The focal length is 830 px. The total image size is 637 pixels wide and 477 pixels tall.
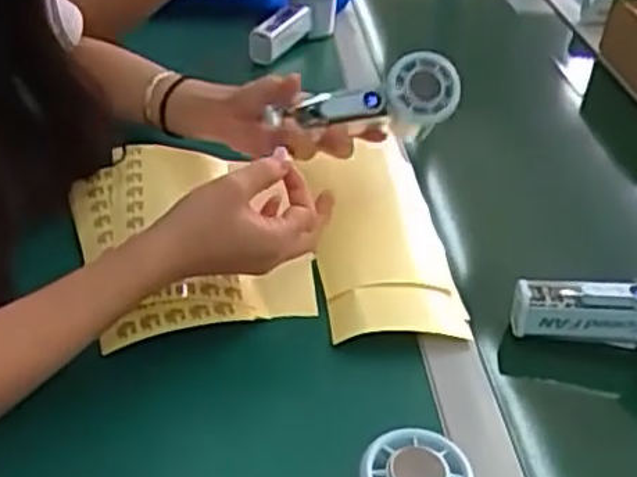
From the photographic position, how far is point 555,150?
5.467ft

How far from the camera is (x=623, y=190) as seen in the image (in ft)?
5.51

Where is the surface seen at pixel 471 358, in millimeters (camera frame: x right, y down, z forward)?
(105, 82, 567)

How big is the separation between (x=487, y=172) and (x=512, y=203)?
95mm

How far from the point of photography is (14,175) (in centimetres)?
55.9

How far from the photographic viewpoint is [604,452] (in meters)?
0.65

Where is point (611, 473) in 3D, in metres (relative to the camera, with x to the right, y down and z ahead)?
(0.232, 0.186, 0.651)

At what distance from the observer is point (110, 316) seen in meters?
0.52

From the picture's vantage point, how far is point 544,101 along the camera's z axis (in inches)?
62.02

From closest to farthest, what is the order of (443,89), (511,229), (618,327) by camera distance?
(618,327) → (443,89) → (511,229)

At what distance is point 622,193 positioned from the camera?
1.69 metres

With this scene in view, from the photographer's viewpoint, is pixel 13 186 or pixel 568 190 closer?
pixel 13 186

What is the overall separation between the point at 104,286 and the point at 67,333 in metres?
0.04

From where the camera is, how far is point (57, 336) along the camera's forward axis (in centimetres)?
50.5

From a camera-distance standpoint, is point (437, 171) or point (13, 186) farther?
point (437, 171)

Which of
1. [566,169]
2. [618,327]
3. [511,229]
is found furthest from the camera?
[511,229]

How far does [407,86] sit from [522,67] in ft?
3.10

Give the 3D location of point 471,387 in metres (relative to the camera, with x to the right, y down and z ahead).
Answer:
(0.103, 0.101, 0.559)

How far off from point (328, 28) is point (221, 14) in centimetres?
13.2

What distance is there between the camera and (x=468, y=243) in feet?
6.45

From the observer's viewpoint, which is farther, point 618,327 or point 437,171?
point 437,171

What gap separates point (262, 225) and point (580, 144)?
48.95 inches

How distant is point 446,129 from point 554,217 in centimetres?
31.0
